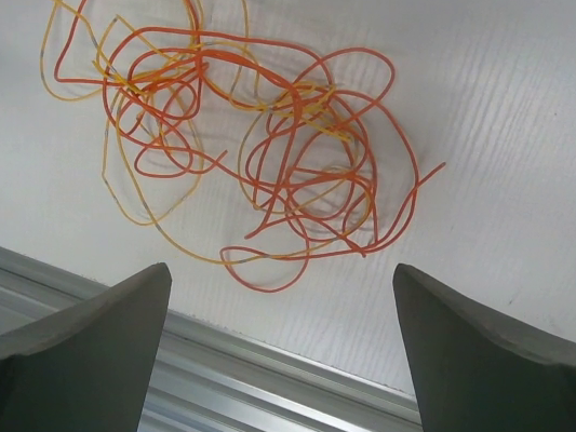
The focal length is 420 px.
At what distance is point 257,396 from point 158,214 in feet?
0.51

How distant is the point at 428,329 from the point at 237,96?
7.35 inches

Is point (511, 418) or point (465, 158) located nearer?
point (511, 418)

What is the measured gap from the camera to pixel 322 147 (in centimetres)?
25.5

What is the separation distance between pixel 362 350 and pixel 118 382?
21.5 cm

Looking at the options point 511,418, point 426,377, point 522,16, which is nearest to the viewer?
point 511,418

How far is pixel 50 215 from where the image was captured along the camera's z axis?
0.31m

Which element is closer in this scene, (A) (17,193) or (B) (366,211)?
(B) (366,211)

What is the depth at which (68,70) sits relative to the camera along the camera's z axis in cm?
27.4

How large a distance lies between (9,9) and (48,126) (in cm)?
7.4

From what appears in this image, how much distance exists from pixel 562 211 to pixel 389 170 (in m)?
0.10

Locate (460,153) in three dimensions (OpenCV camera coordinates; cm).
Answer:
(9.7, -3.5, 24.0)

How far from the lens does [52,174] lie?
0.987 ft

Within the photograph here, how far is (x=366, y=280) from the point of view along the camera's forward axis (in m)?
0.27

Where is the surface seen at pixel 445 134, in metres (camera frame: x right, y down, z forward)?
(0.088, -0.046, 0.238)

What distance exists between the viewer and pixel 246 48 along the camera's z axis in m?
0.25

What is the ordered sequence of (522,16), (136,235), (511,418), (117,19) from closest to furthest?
(511,418) → (522,16) → (117,19) → (136,235)

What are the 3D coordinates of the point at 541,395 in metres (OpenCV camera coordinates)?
(0.039, 0.028, 0.065)

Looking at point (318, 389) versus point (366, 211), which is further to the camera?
point (318, 389)

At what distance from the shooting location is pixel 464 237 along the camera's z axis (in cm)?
25.3

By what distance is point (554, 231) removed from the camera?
24.1 centimetres

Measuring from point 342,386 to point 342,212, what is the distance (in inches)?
5.17

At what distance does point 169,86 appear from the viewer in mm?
263
